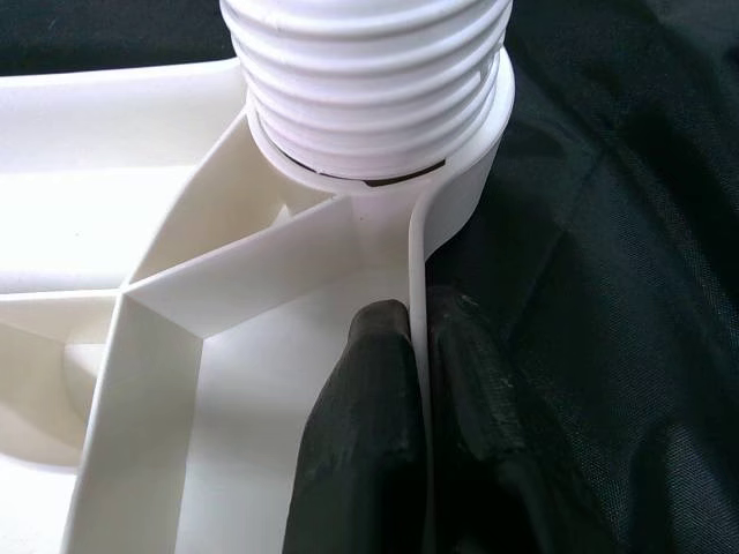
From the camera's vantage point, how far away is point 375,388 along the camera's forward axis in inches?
2.44

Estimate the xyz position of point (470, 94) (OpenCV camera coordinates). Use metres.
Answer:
(0.018, -0.032, 0.084)

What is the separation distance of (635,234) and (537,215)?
2.6 centimetres

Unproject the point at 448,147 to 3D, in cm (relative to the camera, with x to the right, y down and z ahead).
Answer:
(1.5, -2.5, 9.3)

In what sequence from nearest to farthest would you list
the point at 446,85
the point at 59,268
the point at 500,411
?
1. the point at 500,411
2. the point at 446,85
3. the point at 59,268

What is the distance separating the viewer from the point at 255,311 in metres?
0.133

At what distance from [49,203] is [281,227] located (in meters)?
0.124

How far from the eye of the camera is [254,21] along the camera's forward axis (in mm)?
70

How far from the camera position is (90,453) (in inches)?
3.75

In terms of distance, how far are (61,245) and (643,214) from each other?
0.628 ft

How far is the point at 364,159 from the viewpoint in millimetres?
91

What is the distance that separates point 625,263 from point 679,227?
0.019 meters

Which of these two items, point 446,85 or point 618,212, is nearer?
point 446,85

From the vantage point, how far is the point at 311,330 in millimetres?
132

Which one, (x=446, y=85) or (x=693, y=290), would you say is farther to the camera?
(x=693, y=290)

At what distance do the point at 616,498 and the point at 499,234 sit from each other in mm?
70

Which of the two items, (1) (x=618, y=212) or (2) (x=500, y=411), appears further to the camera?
(1) (x=618, y=212)

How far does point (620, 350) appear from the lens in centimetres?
11.5

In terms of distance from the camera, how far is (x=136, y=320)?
0.112 meters

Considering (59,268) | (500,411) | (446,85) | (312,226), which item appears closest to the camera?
(500,411)

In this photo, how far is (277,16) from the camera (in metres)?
0.068

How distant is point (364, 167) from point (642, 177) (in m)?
0.090

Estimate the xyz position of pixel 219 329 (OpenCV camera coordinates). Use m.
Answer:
(-0.044, 0.016, 0.135)
